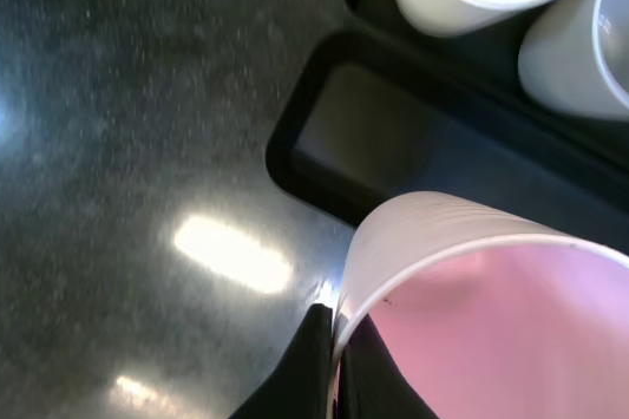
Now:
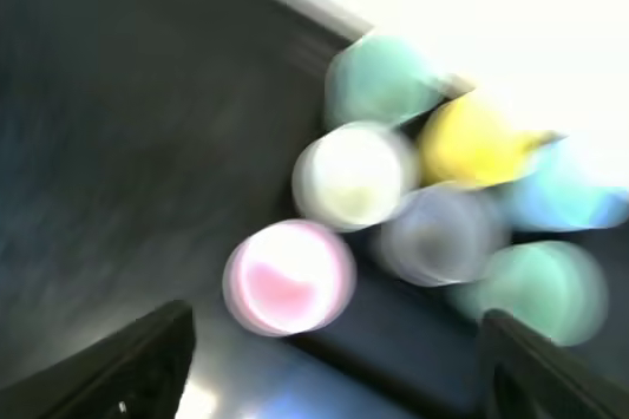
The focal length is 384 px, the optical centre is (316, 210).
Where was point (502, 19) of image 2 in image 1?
out of view
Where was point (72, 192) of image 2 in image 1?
[45, 20]
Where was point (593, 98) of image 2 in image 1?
out of view
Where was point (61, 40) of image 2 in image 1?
out of view
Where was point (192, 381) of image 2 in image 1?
[239, 273]
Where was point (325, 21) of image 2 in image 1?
out of view
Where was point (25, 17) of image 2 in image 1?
out of view
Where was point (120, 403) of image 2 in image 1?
on the gripper
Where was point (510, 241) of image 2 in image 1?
out of view
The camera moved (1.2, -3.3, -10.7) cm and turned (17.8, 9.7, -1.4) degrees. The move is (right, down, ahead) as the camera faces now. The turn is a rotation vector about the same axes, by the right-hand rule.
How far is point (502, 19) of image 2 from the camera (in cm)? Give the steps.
In image 1: out of view, so can't triangulate
Depth ≈ 30.6 cm
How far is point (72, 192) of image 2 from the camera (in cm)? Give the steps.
In image 1: (45, 20)
Lens distortion: small
With the camera's turn undone = (45, 20) rotated by (-17.8, -9.7, 1.4) degrees = (-25, 130)
Shift in x = -25 - 72 = -97 px
Pixels from centre = -25 - 316 = -341 px
Depth = (focal length × move right - pixels from centre × move ahead) / shift = (384 × 1.2 - (-341) × (-10.7)) / (-97) = (460.8 - 3648.7) / (-97) = -3187.9 / (-97) = 32.9 cm
